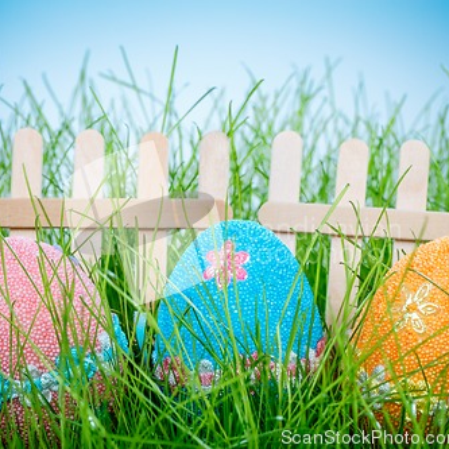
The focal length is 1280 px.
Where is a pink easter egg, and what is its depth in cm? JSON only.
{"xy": [30, 335], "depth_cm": 39.7}
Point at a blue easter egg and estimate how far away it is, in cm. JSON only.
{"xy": [236, 306], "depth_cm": 40.5}
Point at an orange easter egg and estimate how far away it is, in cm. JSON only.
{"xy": [440, 331], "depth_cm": 36.9}
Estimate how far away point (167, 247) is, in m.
0.490
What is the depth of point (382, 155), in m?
0.589
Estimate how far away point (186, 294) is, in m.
0.416
